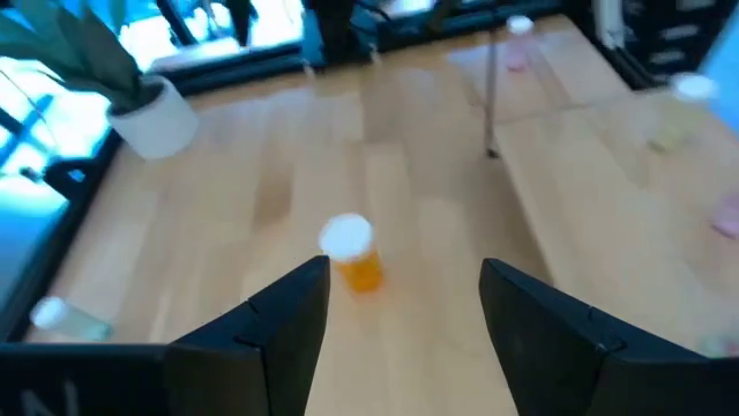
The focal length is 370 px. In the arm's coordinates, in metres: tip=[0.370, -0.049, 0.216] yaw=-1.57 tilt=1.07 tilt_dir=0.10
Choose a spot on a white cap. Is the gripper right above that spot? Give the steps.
White cap: pixel (344, 240)
Spot straight below the gripper: below the picture
Offset right in the picture ≈ -0.060 m
Offset up in the picture ≈ 0.126 m
Picture right, in the arm's axes = (cos(yaw), sin(yaw)) = (cos(-1.57), sin(-1.57)) = (0.001, -1.000)
Picture up, in the arm's axes = (-sin(yaw), cos(yaw)) = (1.000, 0.001)
Move = offset right · picture right + offset up · picture up = -0.060 · (0.001, -1.000) + 0.126 · (1.000, 0.001) = (0.126, 0.060) m
Goal = tip + move = (0.370, -0.049) + (0.126, 0.060) = (0.496, 0.011) m
Distance to move = √(0.126² + 0.060²) = 0.140 m
Lined up (within 0.02 m)? 0.140 ≥ 0.02, so no
